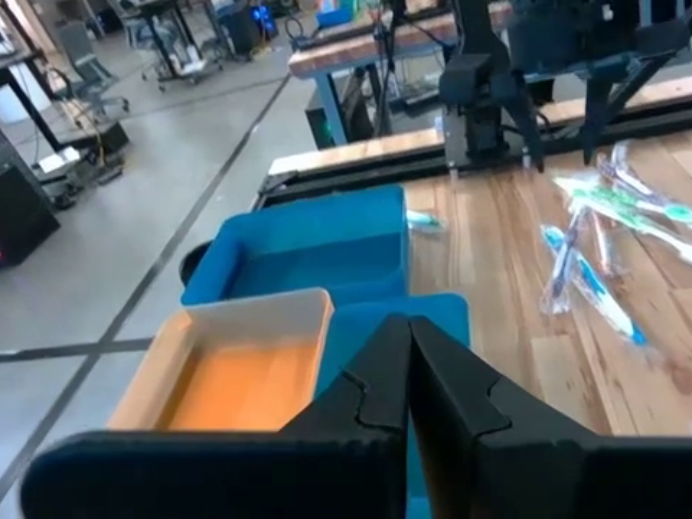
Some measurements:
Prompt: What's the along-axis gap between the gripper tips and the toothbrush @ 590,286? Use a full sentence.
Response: Projected onto the approach axis, the distance from the fingertips to the toothbrush @ 590,286 comes to 34 centimetres.

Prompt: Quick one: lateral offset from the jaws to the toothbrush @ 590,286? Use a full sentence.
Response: The lateral move that lines the hand up with the toothbrush @ 590,286 is 21 centimetres to the right.

